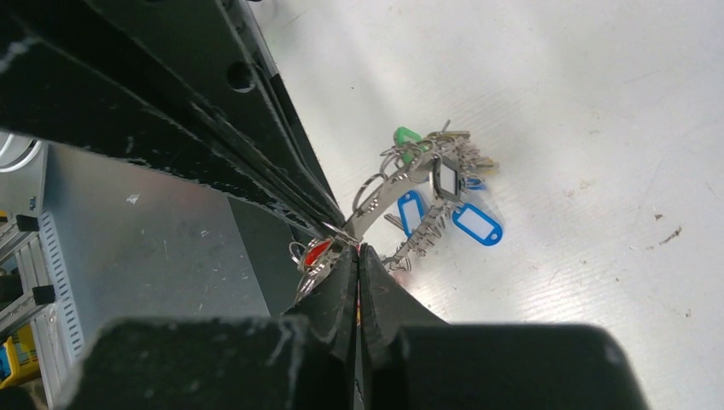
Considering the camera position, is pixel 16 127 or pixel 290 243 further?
pixel 290 243

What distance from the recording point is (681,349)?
255mm

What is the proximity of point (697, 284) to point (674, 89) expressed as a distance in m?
0.141

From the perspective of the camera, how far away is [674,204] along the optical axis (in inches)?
10.36

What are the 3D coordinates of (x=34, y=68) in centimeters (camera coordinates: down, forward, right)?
(-2.6, 6.9, -6.2)

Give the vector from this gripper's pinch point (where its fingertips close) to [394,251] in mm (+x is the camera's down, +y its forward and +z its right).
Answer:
(23, 198, 31)

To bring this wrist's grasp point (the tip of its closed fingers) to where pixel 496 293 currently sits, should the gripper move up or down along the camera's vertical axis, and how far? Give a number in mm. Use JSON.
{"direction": "down", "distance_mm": 54}

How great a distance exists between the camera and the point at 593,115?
0.947ft

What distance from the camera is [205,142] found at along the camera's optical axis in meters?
0.106

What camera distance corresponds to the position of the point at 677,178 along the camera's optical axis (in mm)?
264

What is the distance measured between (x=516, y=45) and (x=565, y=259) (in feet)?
0.605

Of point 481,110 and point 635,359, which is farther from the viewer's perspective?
point 481,110

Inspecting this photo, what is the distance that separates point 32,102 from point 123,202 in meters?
0.514

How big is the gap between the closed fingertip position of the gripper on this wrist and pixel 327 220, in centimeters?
1.9

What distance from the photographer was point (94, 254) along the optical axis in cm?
53.2

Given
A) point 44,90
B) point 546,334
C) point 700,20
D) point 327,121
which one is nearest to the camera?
point 546,334

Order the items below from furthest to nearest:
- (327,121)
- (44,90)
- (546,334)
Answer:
(327,121) → (44,90) → (546,334)

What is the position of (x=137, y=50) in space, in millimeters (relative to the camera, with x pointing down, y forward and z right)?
(-35, 82, -50)

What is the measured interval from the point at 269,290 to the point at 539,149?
0.301 m

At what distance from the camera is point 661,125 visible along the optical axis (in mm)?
270

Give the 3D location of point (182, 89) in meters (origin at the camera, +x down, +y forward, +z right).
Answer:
(-0.030, 0.094, -0.046)

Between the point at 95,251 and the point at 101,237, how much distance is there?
0.025m

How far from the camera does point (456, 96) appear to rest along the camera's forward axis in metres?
0.334

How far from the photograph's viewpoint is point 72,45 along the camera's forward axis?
73mm

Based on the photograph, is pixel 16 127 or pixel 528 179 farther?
pixel 528 179

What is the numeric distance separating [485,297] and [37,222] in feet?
2.267

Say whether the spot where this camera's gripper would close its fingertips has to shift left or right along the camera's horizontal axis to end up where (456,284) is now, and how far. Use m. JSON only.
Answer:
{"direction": "right", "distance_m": 0.083}
